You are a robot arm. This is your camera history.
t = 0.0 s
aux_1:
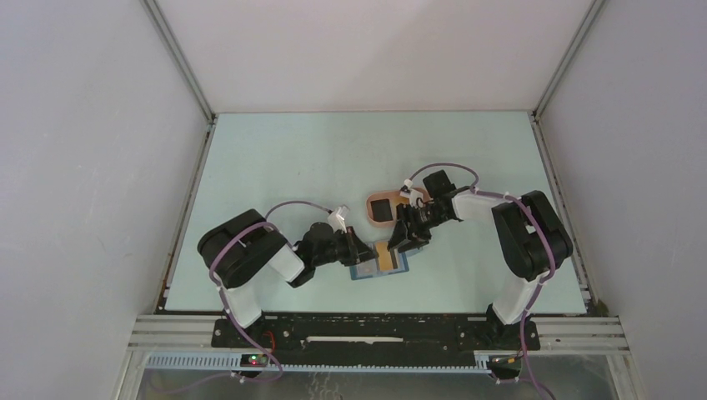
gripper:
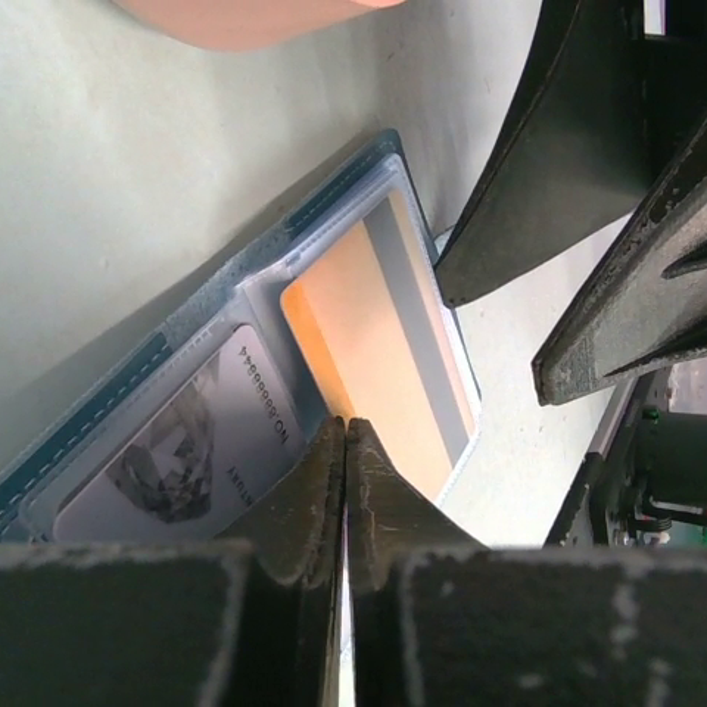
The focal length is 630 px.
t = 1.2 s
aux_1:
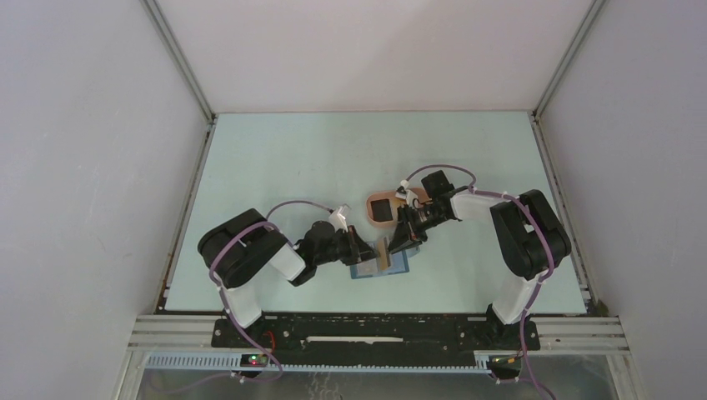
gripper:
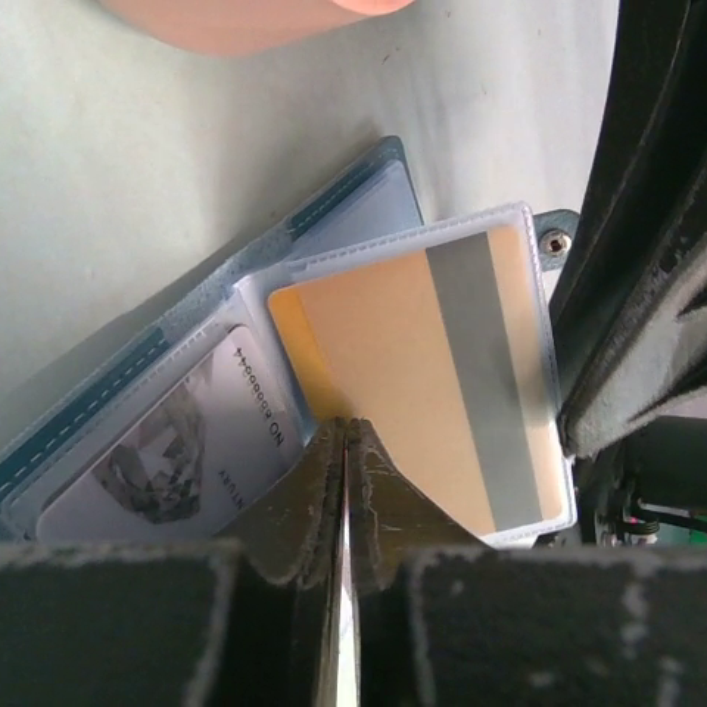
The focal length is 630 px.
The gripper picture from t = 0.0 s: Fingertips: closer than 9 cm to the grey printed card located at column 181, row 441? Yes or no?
yes
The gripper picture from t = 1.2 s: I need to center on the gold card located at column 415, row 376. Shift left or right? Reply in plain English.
The gold card located at column 415, row 376? right.
